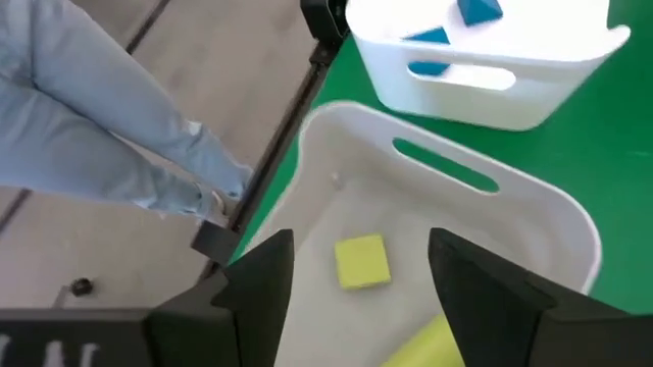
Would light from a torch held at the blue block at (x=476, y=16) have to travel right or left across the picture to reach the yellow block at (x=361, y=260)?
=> left
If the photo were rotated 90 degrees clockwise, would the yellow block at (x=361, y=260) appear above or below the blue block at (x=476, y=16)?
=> above
